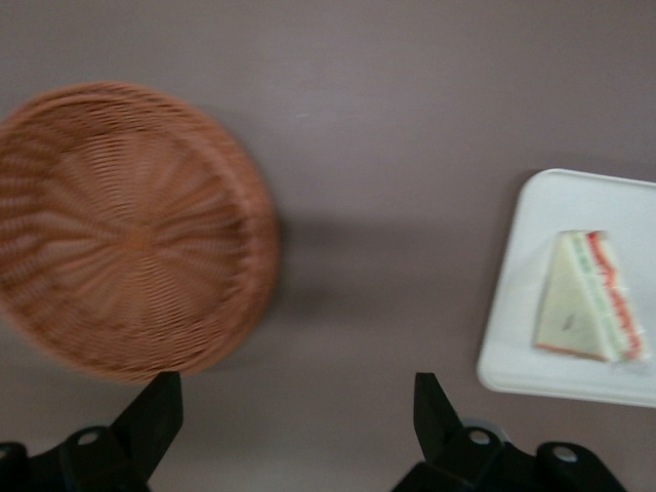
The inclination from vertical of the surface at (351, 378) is 90°.
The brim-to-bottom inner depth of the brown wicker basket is 1.7 inches.
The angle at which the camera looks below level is 77°.
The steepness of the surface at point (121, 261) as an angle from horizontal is 2°.
